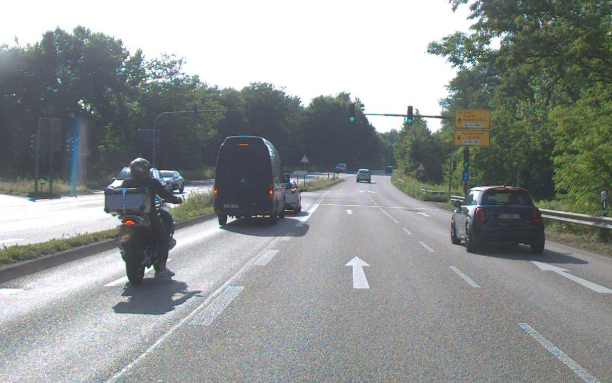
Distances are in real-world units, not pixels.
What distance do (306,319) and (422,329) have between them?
143 cm

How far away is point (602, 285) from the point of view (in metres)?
12.1

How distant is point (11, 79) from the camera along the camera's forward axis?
73.9 metres

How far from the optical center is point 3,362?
276 inches

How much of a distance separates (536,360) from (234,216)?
64.5 feet

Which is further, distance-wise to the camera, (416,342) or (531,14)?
(531,14)

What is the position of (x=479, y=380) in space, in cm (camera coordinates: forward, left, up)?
(627, -137, -142)

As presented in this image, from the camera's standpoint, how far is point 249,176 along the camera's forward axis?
26163mm

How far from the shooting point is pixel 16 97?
7419cm

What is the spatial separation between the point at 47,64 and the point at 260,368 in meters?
75.8

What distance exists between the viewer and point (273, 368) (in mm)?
6606

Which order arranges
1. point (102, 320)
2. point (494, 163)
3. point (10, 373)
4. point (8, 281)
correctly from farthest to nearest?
point (494, 163), point (8, 281), point (102, 320), point (10, 373)

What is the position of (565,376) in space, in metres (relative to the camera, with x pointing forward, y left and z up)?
(6.34, -2.09, -1.42)

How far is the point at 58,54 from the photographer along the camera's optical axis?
76335mm

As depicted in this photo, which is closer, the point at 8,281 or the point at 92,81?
the point at 8,281

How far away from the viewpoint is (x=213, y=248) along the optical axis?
18.2 metres

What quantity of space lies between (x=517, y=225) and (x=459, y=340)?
29.9 feet

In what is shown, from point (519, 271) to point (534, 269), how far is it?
22.4 inches

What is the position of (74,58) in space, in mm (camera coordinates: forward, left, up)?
(76302, 21331, 11742)

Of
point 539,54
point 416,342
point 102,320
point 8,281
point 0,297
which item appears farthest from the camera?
point 539,54

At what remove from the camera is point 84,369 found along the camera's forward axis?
6.67 meters

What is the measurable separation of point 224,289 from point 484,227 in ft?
23.9

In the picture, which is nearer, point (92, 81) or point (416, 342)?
point (416, 342)
